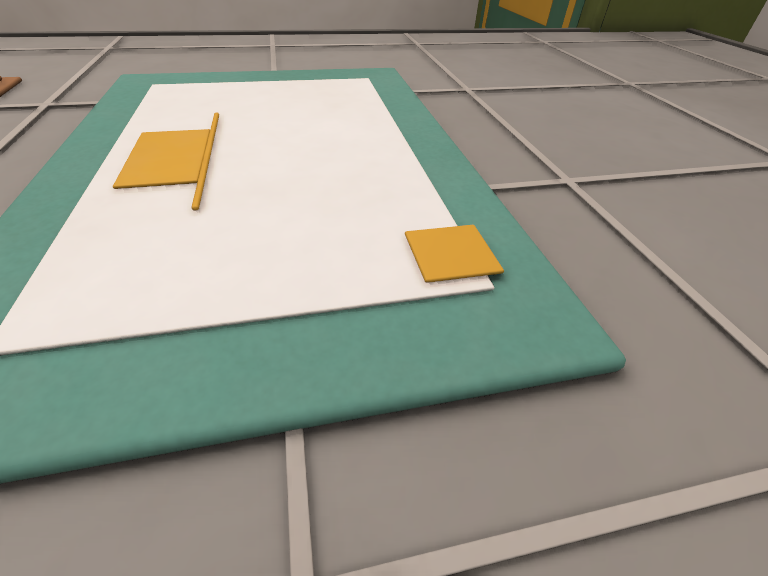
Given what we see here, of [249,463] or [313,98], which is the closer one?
[249,463]

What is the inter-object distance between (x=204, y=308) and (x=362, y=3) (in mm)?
1815

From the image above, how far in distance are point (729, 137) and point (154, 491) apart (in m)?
0.61

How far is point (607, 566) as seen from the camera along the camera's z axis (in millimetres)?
145

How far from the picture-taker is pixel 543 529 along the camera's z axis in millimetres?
150

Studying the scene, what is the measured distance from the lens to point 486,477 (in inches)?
6.58

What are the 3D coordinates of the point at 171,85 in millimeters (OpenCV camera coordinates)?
(-250, -238, 466)

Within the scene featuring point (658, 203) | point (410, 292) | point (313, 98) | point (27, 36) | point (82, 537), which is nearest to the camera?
point (82, 537)

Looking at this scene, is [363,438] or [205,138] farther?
[205,138]

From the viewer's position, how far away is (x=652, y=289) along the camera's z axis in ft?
0.84

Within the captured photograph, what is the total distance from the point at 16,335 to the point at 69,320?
0.02 m

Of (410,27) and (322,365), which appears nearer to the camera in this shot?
(322,365)

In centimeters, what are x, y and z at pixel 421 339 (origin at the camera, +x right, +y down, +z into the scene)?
(1.9, 2.7, 20.5)

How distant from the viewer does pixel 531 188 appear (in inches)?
13.67

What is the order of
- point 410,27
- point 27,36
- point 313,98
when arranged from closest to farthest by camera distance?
1. point 313,98
2. point 27,36
3. point 410,27

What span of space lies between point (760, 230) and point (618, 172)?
0.12m

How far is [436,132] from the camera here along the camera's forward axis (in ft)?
1.31

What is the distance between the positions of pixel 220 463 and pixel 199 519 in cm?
2.1

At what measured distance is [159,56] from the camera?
604 millimetres

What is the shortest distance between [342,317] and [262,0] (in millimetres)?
1789

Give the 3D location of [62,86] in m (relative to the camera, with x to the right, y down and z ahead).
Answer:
(-0.392, -0.246, 0.484)

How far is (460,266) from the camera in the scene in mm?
239

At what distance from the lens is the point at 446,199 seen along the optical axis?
306 mm
